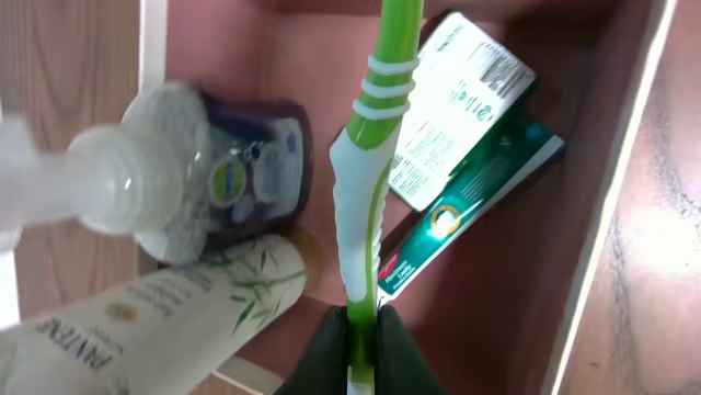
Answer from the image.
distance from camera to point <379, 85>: 2.4in.
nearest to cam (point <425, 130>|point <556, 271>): Point <556, 271>.
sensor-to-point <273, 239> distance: 8.3in.
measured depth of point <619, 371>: 7.4in.
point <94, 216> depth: 5.0in.
